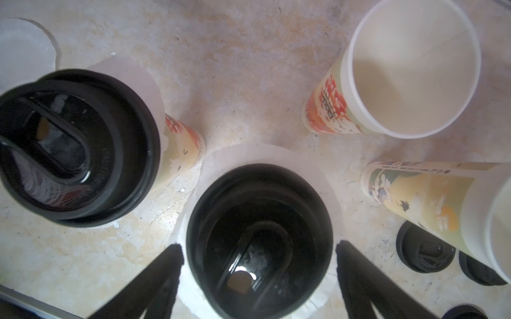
Does the black lid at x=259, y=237 miss out on being the less distant of it and the cup from the lens?
no

If the image were spun half a turn in its own plane, would the black lid lie to the right or left of the cup?
right

Suppose the picture is spun 180°: on which side of the black lid does the cup land, right or left?
left

If a lamp at the camera lit two equally pale objects, which would get more light, the cup or the black lid?
the black lid

